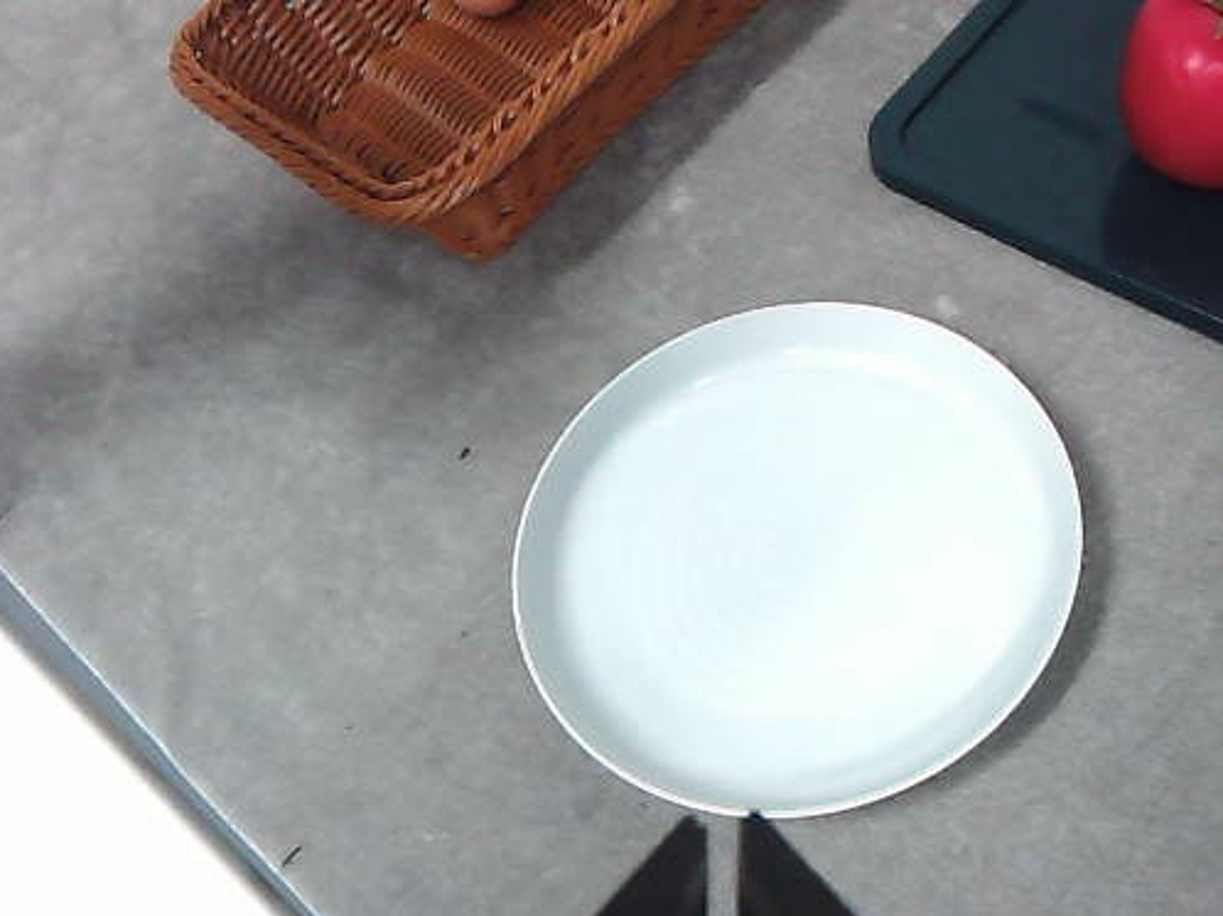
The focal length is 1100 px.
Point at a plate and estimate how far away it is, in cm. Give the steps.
Position in the image: (799, 553)
Edge pixels: (514, 561), (1079, 561)
Size in the image = 1079 - 514 = 565 px
Actual size ≈ 18.4 cm
Distance from the camera = focal length × actual size / size in the image = 1100 × 18.4 / 565 = 35.8 cm
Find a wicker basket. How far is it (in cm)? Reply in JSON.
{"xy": [443, 121], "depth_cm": 50.5}
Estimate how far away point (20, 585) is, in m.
0.455
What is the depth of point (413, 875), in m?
0.360
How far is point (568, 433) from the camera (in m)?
0.397
